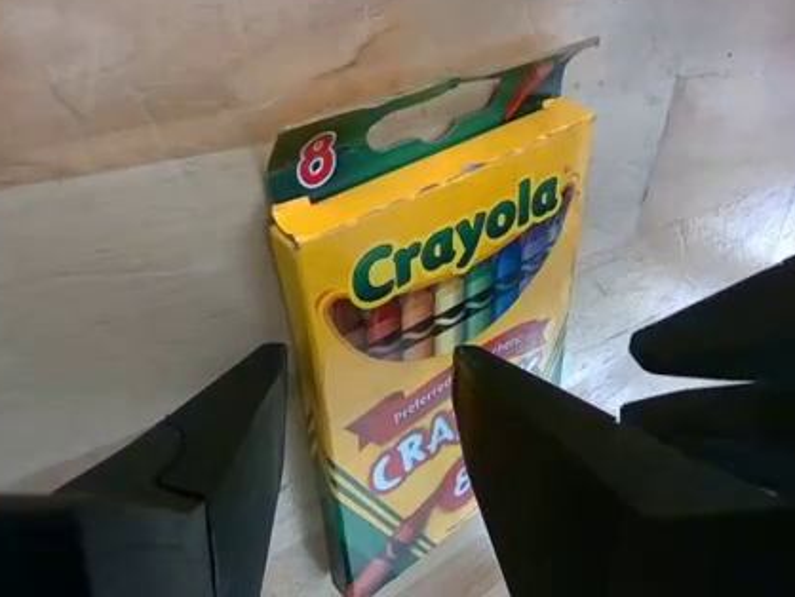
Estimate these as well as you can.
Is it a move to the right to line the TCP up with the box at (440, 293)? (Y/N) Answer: Y
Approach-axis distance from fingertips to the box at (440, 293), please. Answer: About 0.008 meters, forward only.
